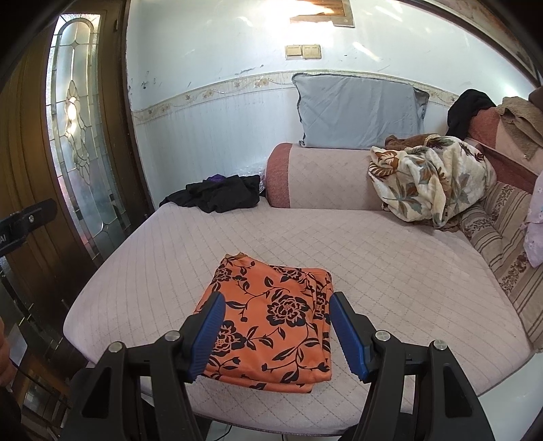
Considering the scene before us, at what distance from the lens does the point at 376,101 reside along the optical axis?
660mm

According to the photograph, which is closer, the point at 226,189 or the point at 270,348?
the point at 270,348

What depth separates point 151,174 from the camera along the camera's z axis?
1095 mm

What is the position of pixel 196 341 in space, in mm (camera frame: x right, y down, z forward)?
(-33, 43, 74)

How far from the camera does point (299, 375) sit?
0.746 feet

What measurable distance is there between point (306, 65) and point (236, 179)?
644 mm

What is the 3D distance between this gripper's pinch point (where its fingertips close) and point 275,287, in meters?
0.241

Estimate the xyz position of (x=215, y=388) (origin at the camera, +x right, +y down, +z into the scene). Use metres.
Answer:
(-0.094, 0.233, 0.252)

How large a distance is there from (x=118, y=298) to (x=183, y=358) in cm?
49.7

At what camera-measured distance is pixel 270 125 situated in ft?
2.931

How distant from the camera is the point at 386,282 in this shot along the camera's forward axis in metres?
0.411

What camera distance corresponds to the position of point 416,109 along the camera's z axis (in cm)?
64.4

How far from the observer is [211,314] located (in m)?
0.096

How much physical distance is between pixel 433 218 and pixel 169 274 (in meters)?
0.780

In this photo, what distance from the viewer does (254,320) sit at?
0.305 m

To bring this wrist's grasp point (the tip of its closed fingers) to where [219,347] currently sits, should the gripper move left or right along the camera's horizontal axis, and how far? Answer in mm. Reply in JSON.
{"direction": "left", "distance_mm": 84}

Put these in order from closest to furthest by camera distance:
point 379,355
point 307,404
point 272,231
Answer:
point 379,355, point 307,404, point 272,231

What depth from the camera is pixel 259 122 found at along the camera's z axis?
2.937 feet

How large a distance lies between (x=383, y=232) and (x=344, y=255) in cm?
18.2

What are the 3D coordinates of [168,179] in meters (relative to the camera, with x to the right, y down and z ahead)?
(-0.676, -0.368, 1.141)

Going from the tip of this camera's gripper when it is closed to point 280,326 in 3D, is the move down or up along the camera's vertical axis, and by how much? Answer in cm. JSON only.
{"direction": "down", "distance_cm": 9.3}

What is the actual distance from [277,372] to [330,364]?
0.075 meters

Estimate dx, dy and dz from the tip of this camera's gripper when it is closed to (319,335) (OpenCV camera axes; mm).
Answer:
(64, 109, 155)

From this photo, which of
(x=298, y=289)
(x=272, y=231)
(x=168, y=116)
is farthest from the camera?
(x=168, y=116)

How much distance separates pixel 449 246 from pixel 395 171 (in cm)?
31.1

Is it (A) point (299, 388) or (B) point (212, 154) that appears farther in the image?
(B) point (212, 154)

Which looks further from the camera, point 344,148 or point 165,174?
point 165,174
